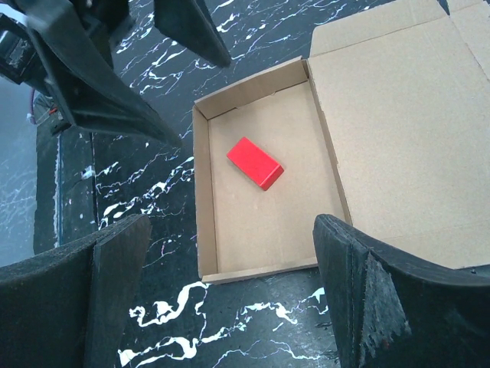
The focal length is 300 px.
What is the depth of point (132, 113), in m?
0.205
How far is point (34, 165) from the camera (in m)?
0.517
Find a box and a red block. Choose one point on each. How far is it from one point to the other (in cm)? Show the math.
Box: pixel (375, 126), depth: about 25.1 cm
Red block: pixel (259, 166), depth: about 29.8 cm
Difference across the image: about 10.0 cm
Depth difference = 29.8 - 25.1 = 4.7 cm
Total distance = sqrt(difference across the image^2 + depth difference^2) = sqrt(10.0^2 + 4.7^2) = 11.0 cm
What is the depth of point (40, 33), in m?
0.142
